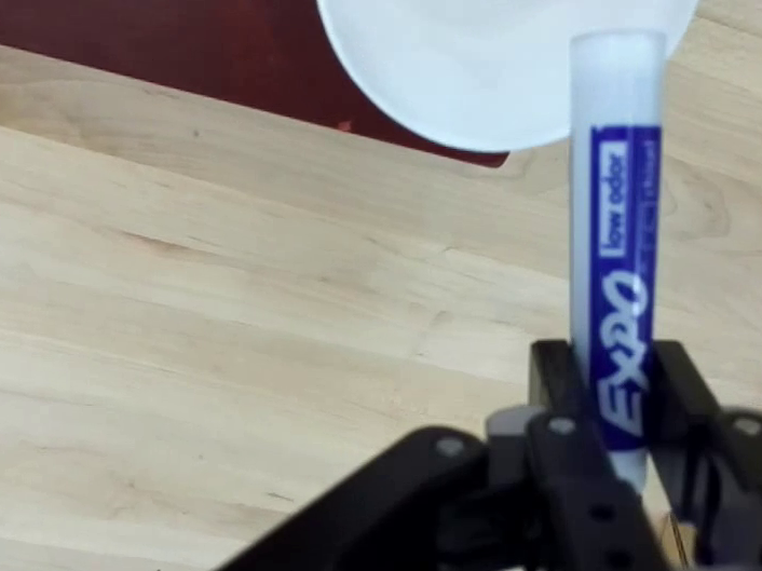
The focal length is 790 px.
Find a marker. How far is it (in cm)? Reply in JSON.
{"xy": [614, 58], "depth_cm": 14.4}
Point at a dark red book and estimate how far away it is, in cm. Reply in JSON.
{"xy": [173, 4], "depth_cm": 28.9}
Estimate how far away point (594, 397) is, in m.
0.159
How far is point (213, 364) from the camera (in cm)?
46.2
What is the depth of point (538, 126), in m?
0.199
